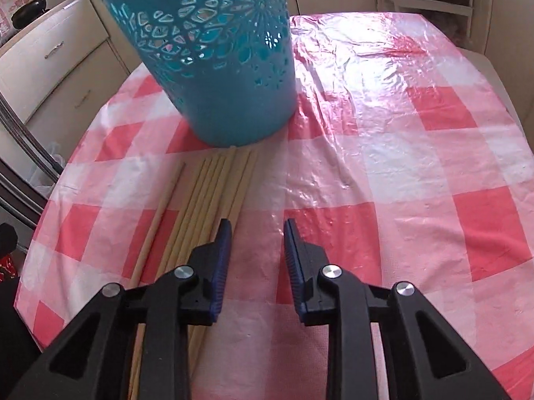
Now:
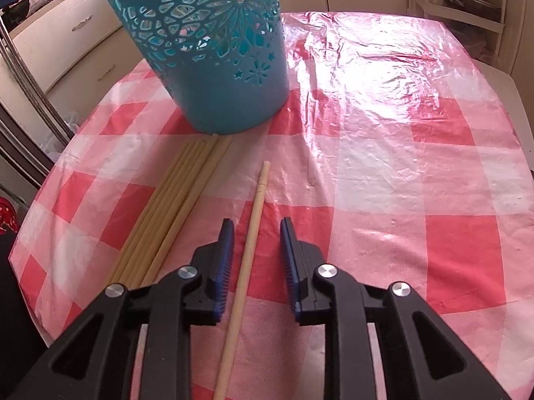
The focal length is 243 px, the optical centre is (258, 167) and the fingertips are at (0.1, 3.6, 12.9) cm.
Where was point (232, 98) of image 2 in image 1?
[252, 107]
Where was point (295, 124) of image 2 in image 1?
[313, 127]
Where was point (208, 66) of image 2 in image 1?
[228, 74]
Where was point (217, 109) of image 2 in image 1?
[235, 119]
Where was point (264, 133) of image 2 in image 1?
[284, 139]
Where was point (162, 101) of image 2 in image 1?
[160, 120]
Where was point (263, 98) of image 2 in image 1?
[279, 104]
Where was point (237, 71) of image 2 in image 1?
[257, 78]
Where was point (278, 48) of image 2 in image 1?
[290, 53]
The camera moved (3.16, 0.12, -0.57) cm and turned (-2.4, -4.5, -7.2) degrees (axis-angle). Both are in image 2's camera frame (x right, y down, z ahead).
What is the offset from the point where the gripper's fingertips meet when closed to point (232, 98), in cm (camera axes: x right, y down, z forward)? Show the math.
Match in image 1: (252, 107)
Lens distortion: small
Without the rotation = (252, 107) rotated by (2.4, 4.5, 7.2) degrees = (279, 97)
Parallax in x = 279 − 232 = 47 px
Pixels from centre = 279 − 258 = 21 px
Depth = (focal length × move right − pixels from centre × move ahead) / parallax = (243 × 3.16 − 21 × (-0.57)) / 47 = (767.88 − (-11.97)) / 47 = 779.85 / 47 = 16.6 cm
Right of the camera ≈ -1.8 cm
Down from the camera ≈ -4.9 cm
Offset = (right, down, depth) − fingertips = (-1.8, -4.9, 16.6) − (0.1, 3.6, 12.9) = (-1.9, -8.5, 3.7) cm
If I closed now, would that point be between the fingertips? no
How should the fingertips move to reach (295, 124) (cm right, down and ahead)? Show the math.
Match in image 1: (313, 127)
Lens distortion: small
Without the rotation = (313, 127) rotated by (2.4, 4.5, 7.2) degrees = (339, 124)
Parallax in x = 339 − 295 = 44 px
Pixels from centre = 339 − 258 = 81 px
Depth = (focal length × move right − pixels from centre × move ahead) / parallax = (243 × 3.16 − 81 × (-0.57)) / 44 = (767.88 − (-46.17)) / 44 = 814.05 / 44 = 18.5 cm
Right of the camera ≈ 2.9 cm
Down from the camera ≈ -3.4 cm
Offset = (right, down, depth) − fingertips = (2.9, -3.4, 18.5) − (0.1, 3.6, 12.9) = (2.8, -7.0, 5.6) cm
If I closed now, would that point be between the fingertips? no
